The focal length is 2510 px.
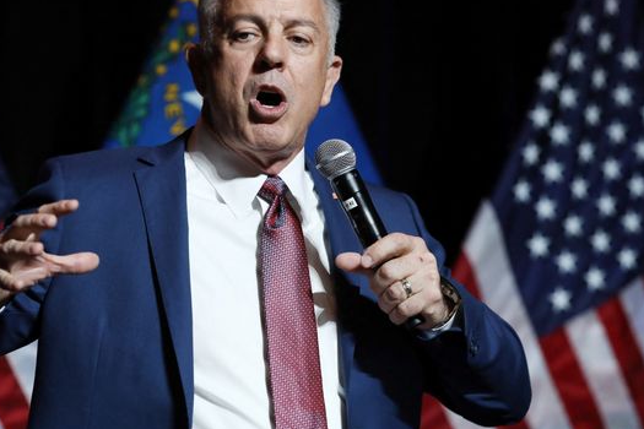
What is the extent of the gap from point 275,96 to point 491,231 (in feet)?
11.0

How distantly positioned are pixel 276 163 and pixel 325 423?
69cm

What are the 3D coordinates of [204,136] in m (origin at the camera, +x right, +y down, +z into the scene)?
(-0.20, -0.13, 4.18)

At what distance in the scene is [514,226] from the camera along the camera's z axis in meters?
7.42

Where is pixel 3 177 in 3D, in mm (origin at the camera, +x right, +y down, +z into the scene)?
(-845, -99, 6633)

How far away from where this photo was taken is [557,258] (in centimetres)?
741

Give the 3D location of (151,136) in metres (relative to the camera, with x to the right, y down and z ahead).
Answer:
(-0.47, -0.21, 6.85)

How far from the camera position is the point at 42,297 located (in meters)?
3.65

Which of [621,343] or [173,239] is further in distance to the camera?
[621,343]

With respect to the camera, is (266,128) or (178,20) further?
(178,20)

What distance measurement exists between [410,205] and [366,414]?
746 mm

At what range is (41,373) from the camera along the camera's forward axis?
358 cm

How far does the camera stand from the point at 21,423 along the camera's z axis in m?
6.41

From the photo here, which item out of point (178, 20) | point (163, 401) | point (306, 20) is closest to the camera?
point (163, 401)

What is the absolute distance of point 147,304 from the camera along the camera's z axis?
11.8ft

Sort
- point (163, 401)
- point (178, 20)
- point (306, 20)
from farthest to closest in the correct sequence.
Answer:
point (178, 20) > point (306, 20) > point (163, 401)

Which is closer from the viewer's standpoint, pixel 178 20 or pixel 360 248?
pixel 360 248

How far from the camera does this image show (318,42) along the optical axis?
419 centimetres

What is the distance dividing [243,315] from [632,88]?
416cm

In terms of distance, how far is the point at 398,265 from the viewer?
3.25 m

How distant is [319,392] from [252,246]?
1.18ft

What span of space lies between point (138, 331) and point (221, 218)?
479mm

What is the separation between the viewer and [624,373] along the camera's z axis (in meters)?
7.35
